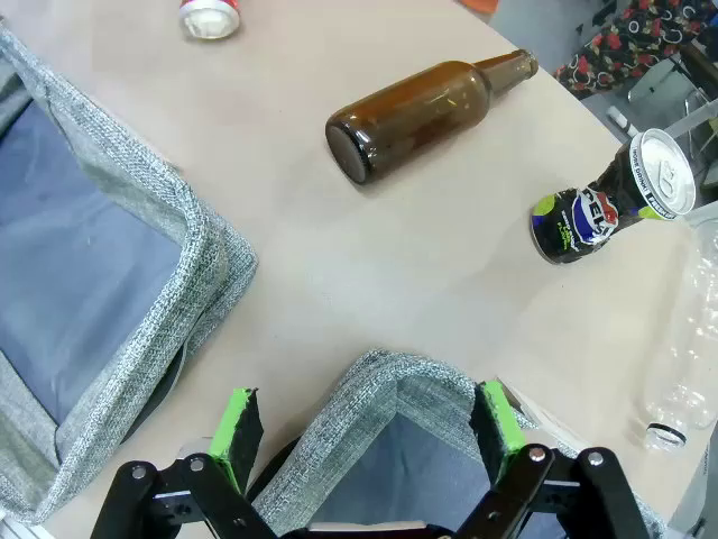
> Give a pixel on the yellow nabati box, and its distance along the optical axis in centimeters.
I'd need a view that shows the yellow nabati box, and this one doesn't.
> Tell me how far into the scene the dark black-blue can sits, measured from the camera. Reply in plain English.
The camera is 21.1 cm from the dark black-blue can.
